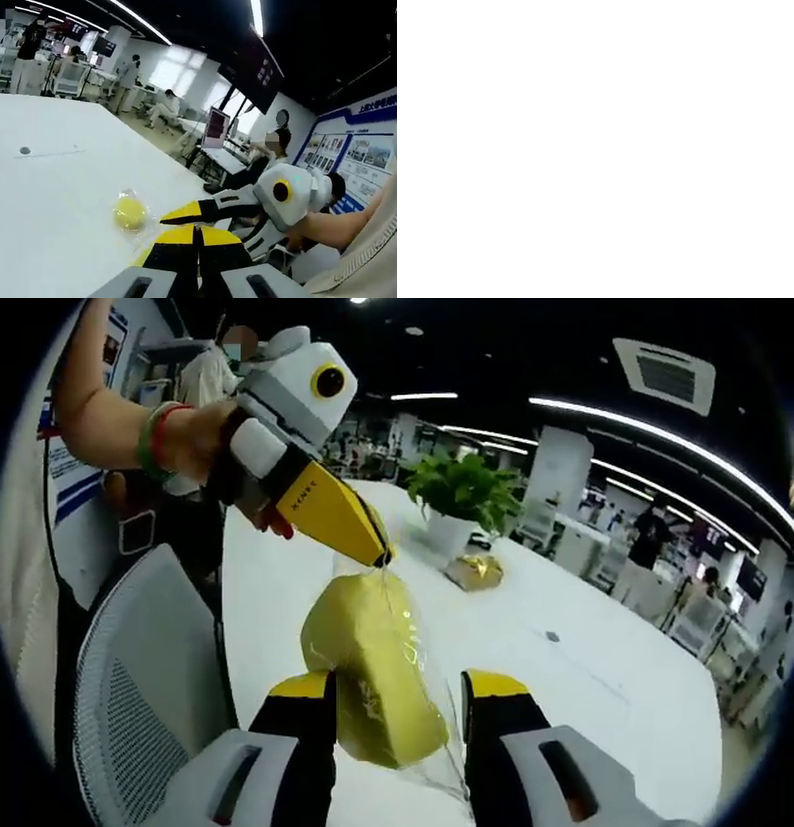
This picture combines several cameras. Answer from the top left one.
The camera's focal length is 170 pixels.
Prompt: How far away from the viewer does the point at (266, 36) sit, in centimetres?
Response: 248.8 cm from the camera.

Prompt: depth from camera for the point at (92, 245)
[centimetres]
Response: It's about 25.0 cm away.

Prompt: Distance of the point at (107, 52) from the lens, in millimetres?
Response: The camera is 2885 mm from the point at (107, 52).

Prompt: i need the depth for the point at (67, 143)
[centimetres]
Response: Roughly 49.0 cm.

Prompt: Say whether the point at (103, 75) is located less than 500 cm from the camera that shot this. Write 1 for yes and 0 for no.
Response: 1

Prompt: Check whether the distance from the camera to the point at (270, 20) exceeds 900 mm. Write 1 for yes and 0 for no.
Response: 1

